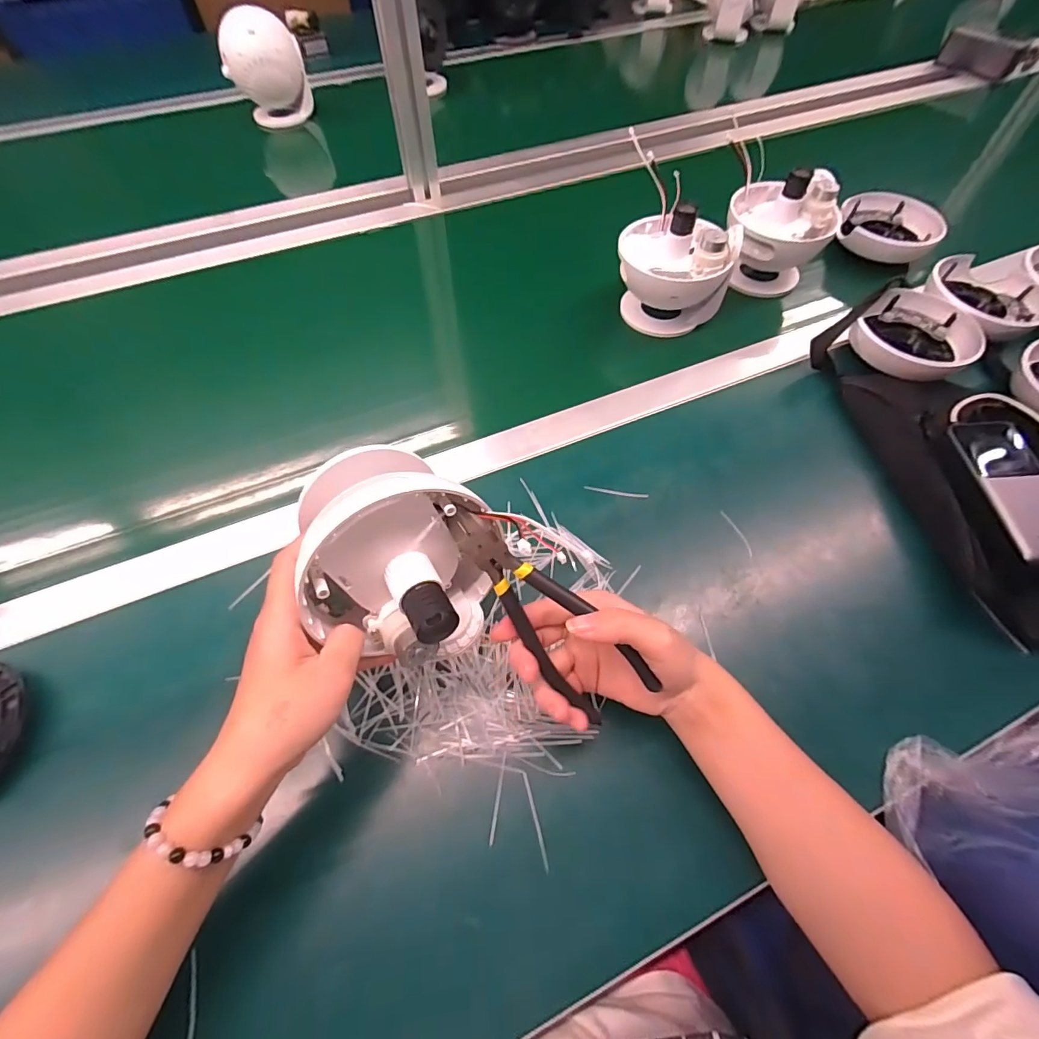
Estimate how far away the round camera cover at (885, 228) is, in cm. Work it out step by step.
Edge pixels: (841, 213), (948, 231)
True span ≈ 13.7 cm
Apparent span = √((948 − 841)² + (231 − 213)²) = 109 px
Focal length ≈ 470 px
Distance from the camera = focal length × true span / apparent span = 470 × 13.7 / 109 = 59.1 cm
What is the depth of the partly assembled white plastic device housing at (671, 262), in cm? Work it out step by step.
Edge pixels: (679, 201), (679, 336)
True span ≈ 14.5 cm
Apparent span = 336 − 201 = 135 px
Distance from the camera = focal length × true span / apparent span = 470 × 14.5 / 135 = 50.5 cm
